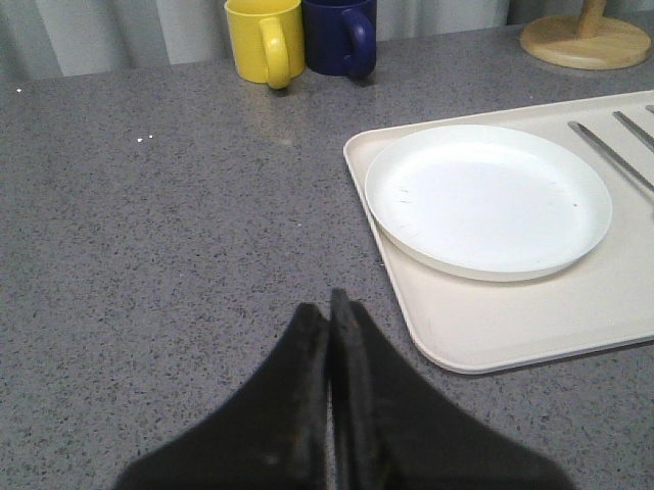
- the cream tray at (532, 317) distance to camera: 32.2 centimetres
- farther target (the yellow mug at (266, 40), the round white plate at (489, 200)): the yellow mug
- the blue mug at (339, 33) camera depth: 56.4 centimetres
